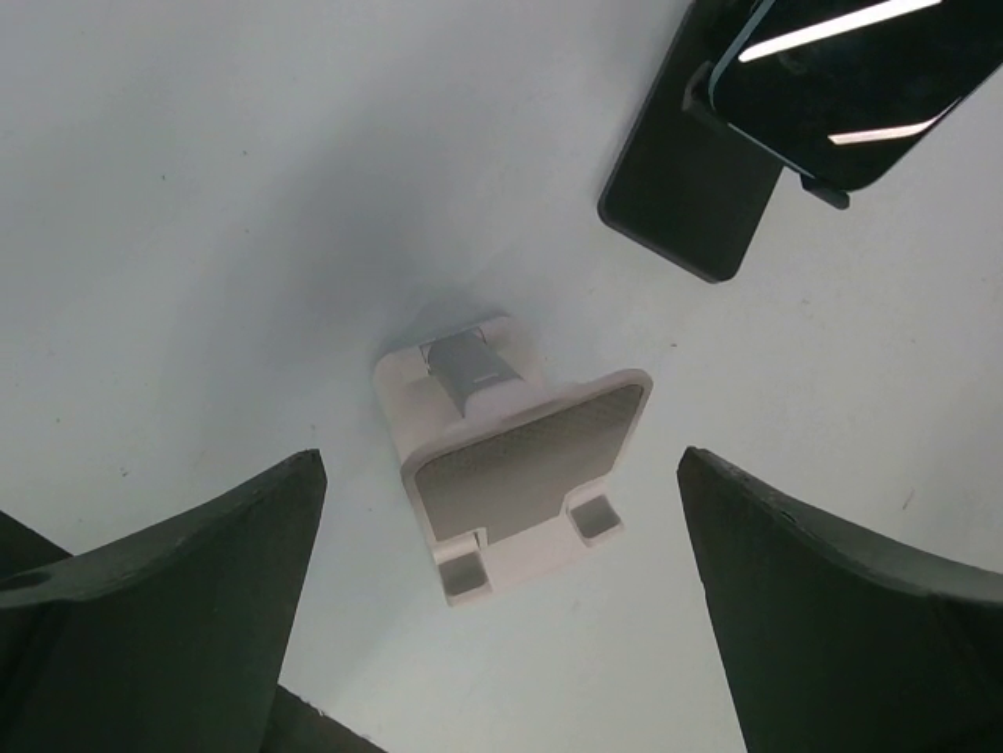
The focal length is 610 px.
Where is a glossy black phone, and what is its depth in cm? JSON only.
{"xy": [834, 85], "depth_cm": 19.5}
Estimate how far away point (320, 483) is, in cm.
15.2
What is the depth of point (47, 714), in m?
0.063
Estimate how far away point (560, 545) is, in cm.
26.9
